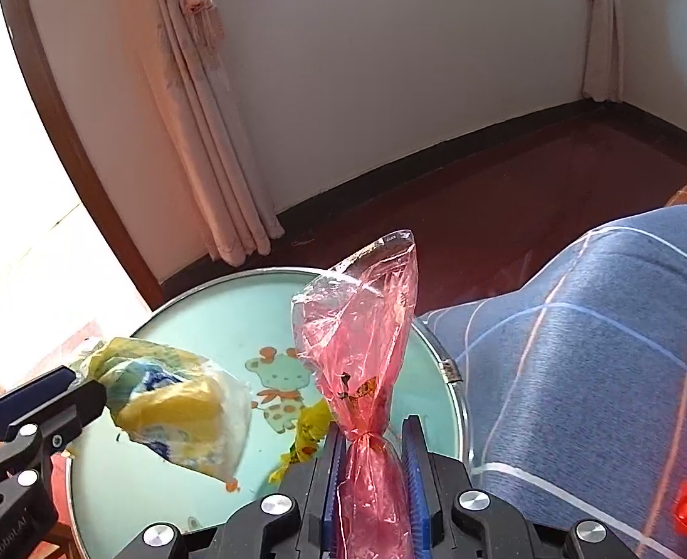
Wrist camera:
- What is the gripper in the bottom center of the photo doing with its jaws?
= It is holding a piece of translucent pink plastic between its jaws.
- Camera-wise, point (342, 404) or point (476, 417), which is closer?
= point (342, 404)
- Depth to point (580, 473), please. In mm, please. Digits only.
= 113
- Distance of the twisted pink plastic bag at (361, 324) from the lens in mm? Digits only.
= 116
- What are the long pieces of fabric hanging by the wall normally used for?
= They are curtains, normally used to cover a window or doorway and block light or give privacy.
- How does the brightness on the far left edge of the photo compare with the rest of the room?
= The far left edge is overexposed and nearly white, while the rest of the room is much darker.
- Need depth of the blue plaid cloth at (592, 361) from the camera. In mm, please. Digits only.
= 146
